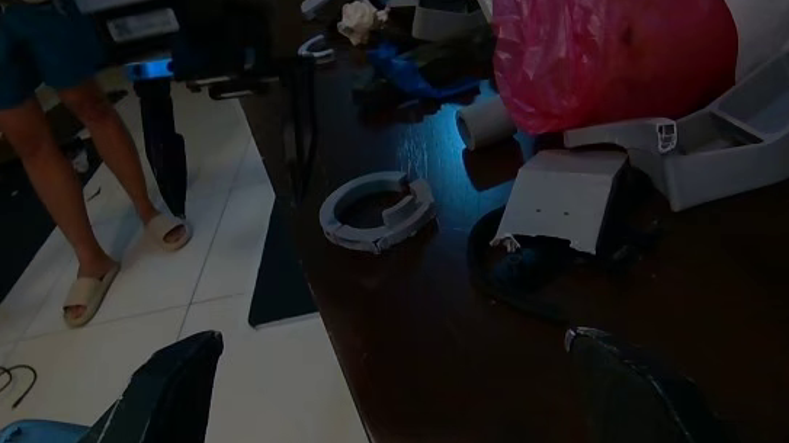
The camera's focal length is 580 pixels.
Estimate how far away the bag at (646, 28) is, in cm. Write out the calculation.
Physical size ≈ 12.8 cm
Endpoints: (496, 28), (734, 28)
Size in pixels = 734 - 496 = 238 px
Distance = focal length × physical size / size in pixels = 580 × 12.8 / 238 = 31.2 cm
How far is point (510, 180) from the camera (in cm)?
36.3
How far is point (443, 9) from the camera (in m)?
0.557
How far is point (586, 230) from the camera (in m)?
0.283
